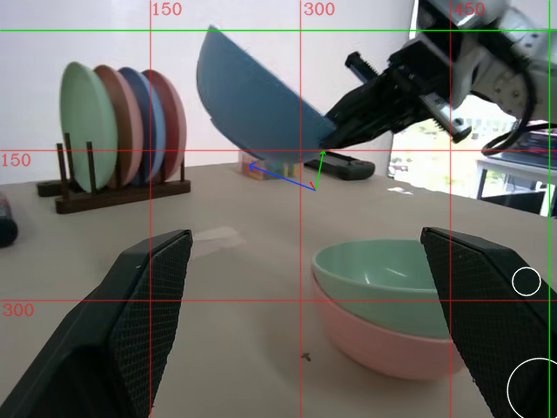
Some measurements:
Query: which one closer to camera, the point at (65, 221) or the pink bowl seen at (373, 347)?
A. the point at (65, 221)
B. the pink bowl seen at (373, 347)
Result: B
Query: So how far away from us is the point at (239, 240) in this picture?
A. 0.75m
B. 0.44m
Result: B
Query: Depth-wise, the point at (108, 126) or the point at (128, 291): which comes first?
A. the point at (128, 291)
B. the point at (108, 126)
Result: A
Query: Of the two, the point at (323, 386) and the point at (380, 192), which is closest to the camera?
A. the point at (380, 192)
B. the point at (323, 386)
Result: B
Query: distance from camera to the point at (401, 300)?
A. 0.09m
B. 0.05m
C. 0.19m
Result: C
